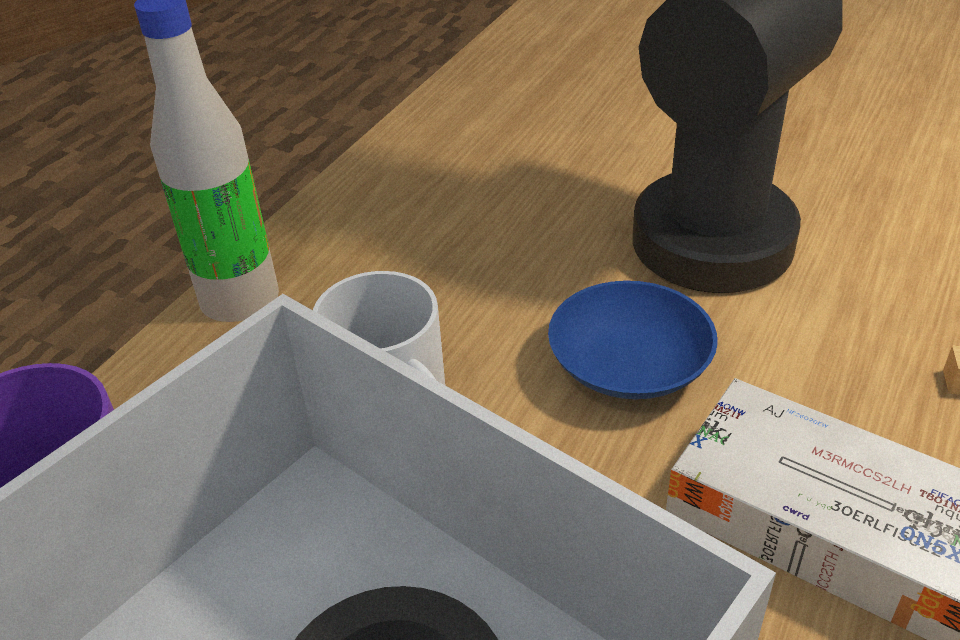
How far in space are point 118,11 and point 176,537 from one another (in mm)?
2547

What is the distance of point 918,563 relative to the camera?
488 mm

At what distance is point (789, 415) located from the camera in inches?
22.33

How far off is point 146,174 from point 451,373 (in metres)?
1.717

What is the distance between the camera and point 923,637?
0.501 metres

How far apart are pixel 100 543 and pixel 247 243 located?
9.75 inches

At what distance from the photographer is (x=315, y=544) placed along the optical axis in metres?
0.559

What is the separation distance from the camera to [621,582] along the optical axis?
0.465m

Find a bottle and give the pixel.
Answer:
[205,172]

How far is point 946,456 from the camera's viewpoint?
0.591 metres

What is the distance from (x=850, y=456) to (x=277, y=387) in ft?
1.073

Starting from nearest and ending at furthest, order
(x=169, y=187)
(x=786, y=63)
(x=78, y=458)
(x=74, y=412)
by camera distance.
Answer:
(x=78, y=458)
(x=74, y=412)
(x=786, y=63)
(x=169, y=187)

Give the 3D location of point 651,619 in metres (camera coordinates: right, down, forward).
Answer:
(0.082, 0.143, 0.465)

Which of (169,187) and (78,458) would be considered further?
(169,187)

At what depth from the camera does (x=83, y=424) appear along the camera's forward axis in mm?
558

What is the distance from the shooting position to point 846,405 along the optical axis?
62.6 cm

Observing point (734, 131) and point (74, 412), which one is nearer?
point (74, 412)

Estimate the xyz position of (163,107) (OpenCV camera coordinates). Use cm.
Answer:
(-20.0, -13.4, 61.4)
